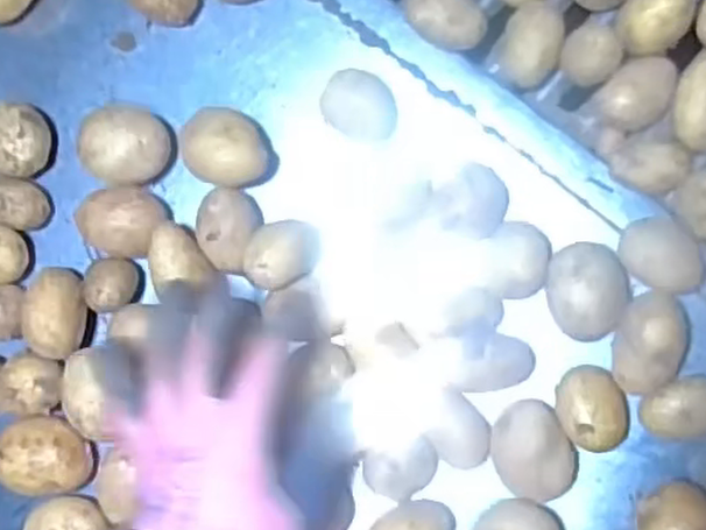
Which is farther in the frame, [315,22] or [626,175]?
[315,22]

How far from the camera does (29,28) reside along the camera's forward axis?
555 millimetres

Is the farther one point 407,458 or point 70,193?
point 70,193

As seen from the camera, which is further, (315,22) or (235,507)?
(315,22)

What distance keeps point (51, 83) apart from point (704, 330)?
421 mm

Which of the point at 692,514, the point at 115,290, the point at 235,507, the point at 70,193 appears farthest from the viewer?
the point at 70,193

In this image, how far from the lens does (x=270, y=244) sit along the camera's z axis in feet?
1.517

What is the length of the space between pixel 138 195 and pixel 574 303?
0.840 ft

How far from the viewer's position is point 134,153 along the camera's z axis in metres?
0.488

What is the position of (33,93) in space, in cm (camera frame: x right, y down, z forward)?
(-20.6, -11.0, 54.1)

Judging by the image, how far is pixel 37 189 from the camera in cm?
52.1

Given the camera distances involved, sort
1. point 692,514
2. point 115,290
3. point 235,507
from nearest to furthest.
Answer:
point 235,507 < point 692,514 < point 115,290

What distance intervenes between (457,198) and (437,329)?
0.072 m

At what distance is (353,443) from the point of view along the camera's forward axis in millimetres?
465

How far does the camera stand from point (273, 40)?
20.49 inches

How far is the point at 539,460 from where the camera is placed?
446 mm

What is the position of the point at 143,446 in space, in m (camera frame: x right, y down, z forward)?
(-0.109, 0.095, 0.435)

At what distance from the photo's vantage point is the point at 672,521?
17.19 inches

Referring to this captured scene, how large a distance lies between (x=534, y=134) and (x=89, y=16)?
0.291 metres

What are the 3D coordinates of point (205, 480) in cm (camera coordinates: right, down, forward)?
(-7.2, 10.5, 40.7)

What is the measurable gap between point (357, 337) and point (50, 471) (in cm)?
19.4

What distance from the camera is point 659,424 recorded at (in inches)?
18.00

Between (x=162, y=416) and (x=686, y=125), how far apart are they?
12.40 inches
